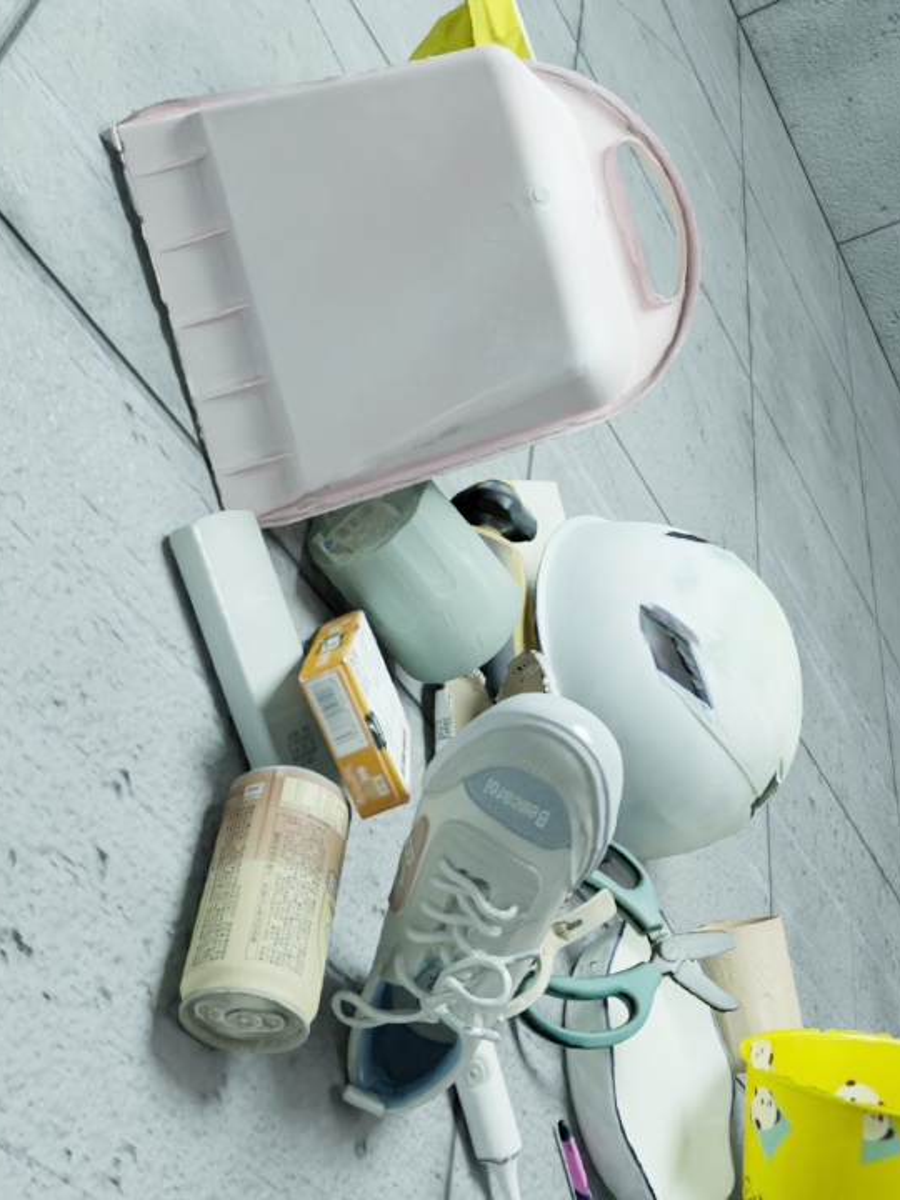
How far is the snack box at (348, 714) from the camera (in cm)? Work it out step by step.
Edges: (323, 625), (398, 806)
True size ≈ 9.8 cm
Apparent size = sqrt((398 - 323)^2 + (806 - 625)^2) = 196 px
Focal length ≈ 1530 px
Depth = focal length * true size / apparent size = 1530 * 9.8 / 196 = 76.5 cm
